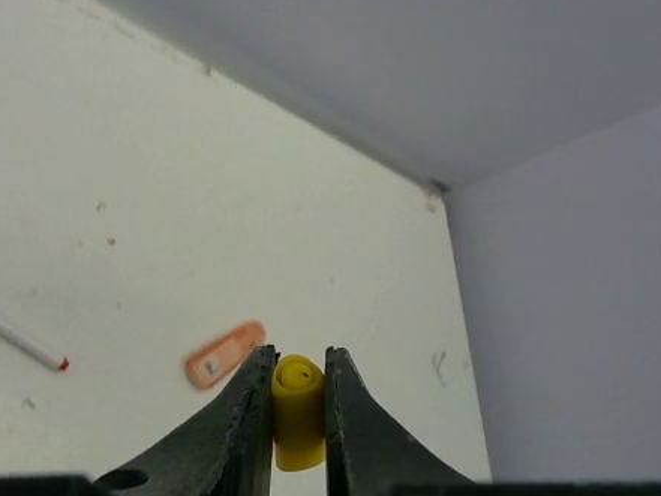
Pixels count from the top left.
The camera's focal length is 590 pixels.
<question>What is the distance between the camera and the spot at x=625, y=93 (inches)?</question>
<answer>28.7 inches</answer>
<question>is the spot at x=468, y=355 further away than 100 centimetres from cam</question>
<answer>no</answer>
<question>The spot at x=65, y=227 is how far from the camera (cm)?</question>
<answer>39.8 centimetres</answer>
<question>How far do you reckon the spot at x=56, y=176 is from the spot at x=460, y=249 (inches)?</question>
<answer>25.1 inches</answer>
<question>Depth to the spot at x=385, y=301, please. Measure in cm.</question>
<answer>67.1 centimetres</answer>
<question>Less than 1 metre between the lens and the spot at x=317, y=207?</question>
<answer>yes</answer>
